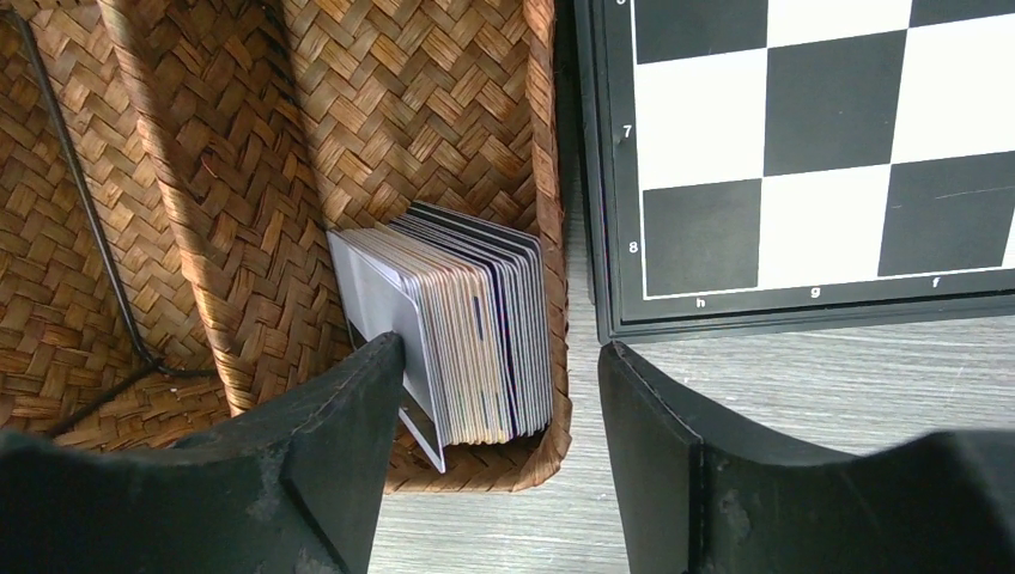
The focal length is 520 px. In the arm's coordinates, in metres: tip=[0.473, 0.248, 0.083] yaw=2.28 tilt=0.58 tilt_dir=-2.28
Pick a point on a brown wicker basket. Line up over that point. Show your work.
Brown wicker basket: at (273, 116)
Spot straight below the gripper: (499, 347)
Gap right in the picture ≈ -0.081 m
Gap up in the picture ≈ 0.063 m
Picture right, in the arm's axes = (cos(yaw), sin(yaw)) = (cos(2.28), sin(2.28)) = (-0.651, 0.759)
Picture up, in the arm's axes = (-sin(yaw), cos(yaw)) = (-0.759, -0.651)
Move = gap right * picture right + gap up * picture up = -0.081 * (-0.651, 0.759) + 0.063 * (-0.759, -0.651) = (0.005, -0.102) m
Target = tip + move = (0.473, 0.248) + (0.005, -0.102) = (0.478, 0.146) m
Length of the move = sqrt(0.005^2 + (-0.102)^2) = 0.102 m
Lined up to begin with (within 0.02 m)? 0.102 >= 0.02, so no
